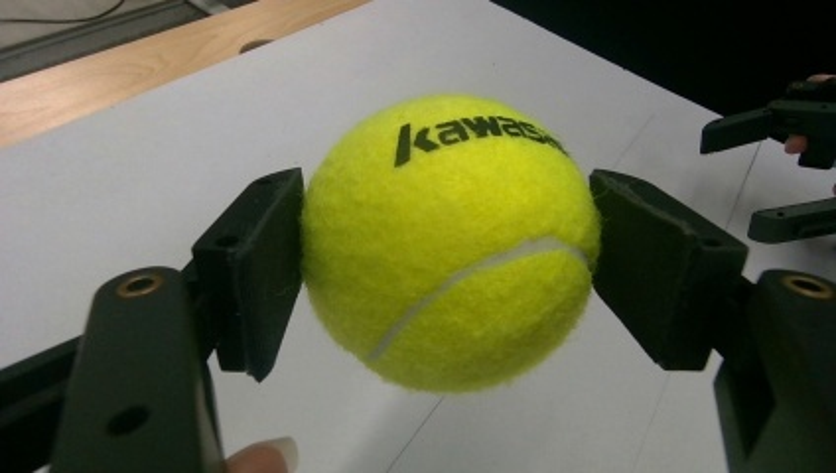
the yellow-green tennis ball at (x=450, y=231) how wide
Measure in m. 0.055 m
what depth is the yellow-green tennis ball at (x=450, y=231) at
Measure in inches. 2.6 in
